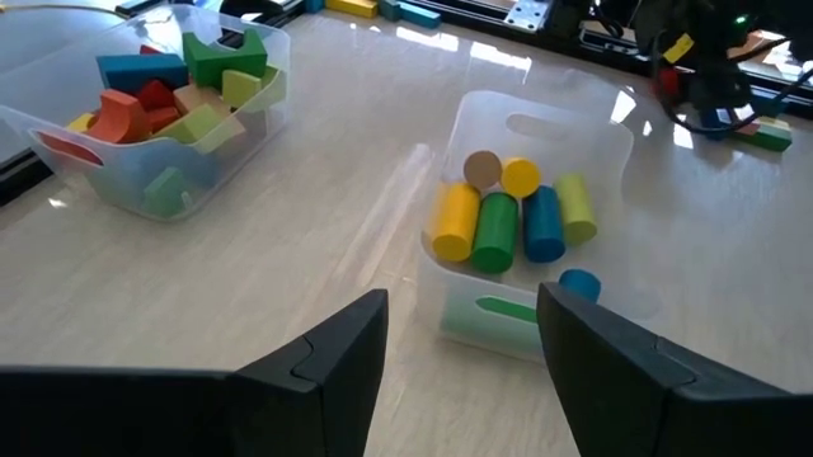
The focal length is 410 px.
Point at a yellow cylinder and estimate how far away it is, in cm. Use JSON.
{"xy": [459, 201], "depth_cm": 31.9}
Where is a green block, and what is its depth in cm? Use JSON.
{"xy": [210, 61], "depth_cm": 33.2}
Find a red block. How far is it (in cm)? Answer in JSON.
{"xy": [161, 116], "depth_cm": 33.5}
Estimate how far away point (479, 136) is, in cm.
34.2
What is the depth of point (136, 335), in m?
0.259
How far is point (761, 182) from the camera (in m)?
0.444
